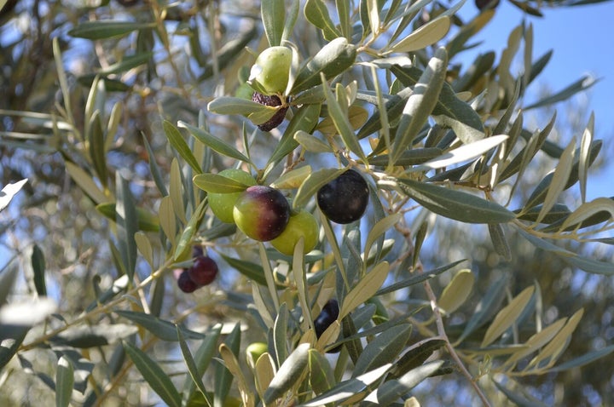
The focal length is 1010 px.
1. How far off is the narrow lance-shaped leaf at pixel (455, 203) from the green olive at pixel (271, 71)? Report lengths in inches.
3.6 in
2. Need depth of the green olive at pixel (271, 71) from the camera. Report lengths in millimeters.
399 mm
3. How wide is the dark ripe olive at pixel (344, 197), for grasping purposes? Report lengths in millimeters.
19 mm
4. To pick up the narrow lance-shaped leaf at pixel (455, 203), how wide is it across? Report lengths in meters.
0.010 m
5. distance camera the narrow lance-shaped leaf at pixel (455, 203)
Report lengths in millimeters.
371 mm
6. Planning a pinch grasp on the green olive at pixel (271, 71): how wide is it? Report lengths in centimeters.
1.5 cm
